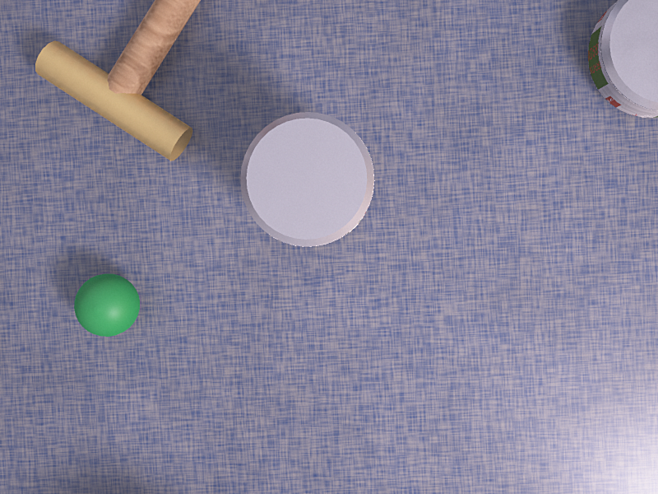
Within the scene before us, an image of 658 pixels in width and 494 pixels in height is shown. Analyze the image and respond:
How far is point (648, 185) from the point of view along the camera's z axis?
0.48 meters

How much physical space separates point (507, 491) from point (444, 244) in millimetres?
179

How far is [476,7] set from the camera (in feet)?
1.59

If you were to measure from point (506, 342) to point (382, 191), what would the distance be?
0.14m

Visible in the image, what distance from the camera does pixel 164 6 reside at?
0.47 metres

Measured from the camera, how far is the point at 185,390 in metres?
0.50

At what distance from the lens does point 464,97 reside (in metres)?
0.49

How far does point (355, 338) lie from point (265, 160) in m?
0.17

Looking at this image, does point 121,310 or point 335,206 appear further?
point 121,310

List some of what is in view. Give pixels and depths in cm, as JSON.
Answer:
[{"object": "ball", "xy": [107, 305], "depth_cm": 45.9}, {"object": "hammer", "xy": [127, 79], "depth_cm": 47.1}, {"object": "can", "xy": [307, 179], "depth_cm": 38.3}]

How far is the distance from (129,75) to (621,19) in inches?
12.69

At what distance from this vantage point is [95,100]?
0.47m

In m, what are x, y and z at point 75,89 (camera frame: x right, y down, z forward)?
(-0.171, -0.106, 0.473)

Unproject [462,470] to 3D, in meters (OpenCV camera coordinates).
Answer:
(0.094, 0.157, 0.494)

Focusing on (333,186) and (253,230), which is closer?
(333,186)

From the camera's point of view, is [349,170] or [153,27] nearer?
[349,170]

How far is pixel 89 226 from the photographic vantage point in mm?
500

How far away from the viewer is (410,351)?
0.49 metres
